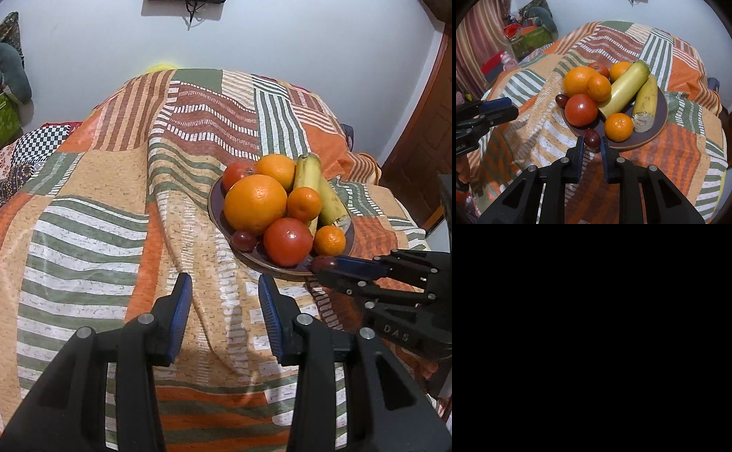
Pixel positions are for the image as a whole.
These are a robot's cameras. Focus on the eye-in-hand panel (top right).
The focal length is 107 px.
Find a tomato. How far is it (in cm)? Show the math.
Pixel: (581, 110)
Endpoints: (575, 94), (586, 125)
Size in pixels = √((586 − 575)² + (125 − 94)²) = 33 px
Actual size ≈ 4.2 cm
Depth = focal length × actual size ÷ size in pixels = 107 × 4.2 ÷ 33 = 13.6 cm
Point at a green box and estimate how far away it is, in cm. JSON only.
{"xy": [532, 39], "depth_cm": 91.6}
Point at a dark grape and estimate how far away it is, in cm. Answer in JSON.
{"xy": [561, 101], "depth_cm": 16.6}
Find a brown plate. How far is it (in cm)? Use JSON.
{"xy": [662, 120], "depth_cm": 13.4}
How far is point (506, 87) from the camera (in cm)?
22.7
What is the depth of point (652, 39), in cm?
28.3
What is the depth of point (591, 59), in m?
0.25
